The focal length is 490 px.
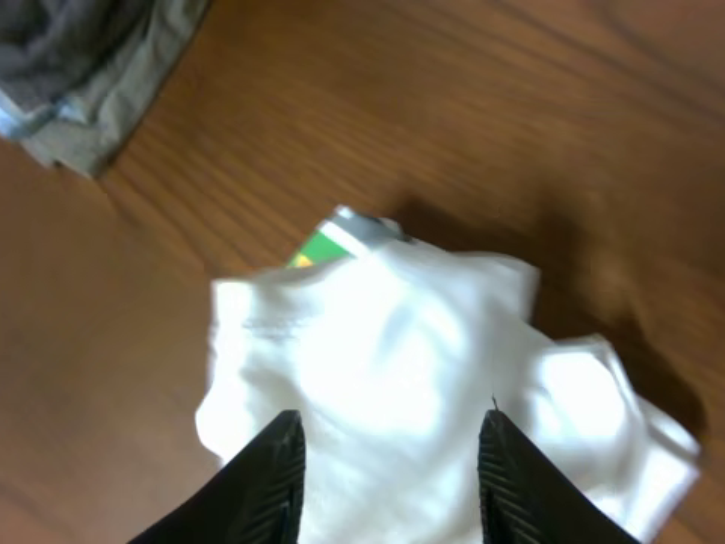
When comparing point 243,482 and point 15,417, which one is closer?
point 243,482

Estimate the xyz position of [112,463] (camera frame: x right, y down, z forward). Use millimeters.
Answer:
(-153, 118, 310)

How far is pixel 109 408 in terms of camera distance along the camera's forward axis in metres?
0.319

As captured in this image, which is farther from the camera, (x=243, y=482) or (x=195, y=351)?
(x=195, y=351)

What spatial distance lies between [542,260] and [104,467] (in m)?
0.289

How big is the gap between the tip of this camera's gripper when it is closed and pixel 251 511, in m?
0.038

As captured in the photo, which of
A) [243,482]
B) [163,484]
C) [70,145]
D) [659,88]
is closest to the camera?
[243,482]

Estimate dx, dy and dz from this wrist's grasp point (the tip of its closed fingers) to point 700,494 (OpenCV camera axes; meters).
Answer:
(0.140, 0.062, 0.107)

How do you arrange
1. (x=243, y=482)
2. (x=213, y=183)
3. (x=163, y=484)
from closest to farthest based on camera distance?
(x=243, y=482) < (x=163, y=484) < (x=213, y=183)

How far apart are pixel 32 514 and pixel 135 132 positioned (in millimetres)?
261

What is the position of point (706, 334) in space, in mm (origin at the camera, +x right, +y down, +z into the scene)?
(156, 29, 212)

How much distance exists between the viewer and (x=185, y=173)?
33.4 centimetres

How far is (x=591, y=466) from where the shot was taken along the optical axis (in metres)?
0.179

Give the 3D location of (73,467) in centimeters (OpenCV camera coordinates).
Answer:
(-18.2, 12.4, 32.0)

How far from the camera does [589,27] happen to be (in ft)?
0.841

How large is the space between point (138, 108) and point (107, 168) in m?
0.048

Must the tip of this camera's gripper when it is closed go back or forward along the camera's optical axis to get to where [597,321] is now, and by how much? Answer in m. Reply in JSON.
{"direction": "forward", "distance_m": 0.134}

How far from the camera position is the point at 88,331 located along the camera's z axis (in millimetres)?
337

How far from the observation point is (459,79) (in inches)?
10.92

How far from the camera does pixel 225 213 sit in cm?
31.6

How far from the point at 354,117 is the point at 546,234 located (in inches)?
5.28

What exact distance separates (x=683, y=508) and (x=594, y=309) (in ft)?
0.305

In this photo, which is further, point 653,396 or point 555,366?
point 653,396

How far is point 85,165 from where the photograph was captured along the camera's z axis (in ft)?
1.140

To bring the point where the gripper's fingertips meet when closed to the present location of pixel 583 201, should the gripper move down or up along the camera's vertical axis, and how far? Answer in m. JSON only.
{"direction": "up", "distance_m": 0.070}

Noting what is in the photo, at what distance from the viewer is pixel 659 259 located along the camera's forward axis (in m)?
0.224

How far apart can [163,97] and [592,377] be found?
32.8 cm
